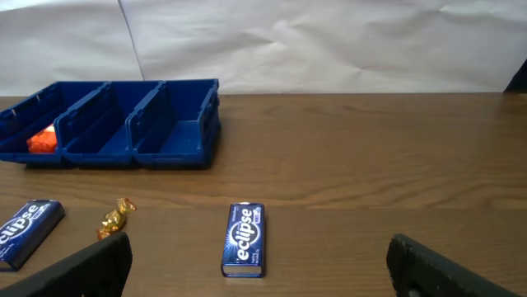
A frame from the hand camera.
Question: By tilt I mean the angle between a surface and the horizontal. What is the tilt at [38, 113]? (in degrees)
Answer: Approx. 88 deg

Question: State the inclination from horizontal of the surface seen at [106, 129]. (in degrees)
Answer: Approx. 87 deg

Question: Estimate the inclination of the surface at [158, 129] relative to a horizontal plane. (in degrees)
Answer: Approx. 85 deg

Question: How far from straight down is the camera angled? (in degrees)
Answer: Approx. 55 deg

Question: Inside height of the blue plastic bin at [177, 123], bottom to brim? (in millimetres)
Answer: Approx. 78 mm

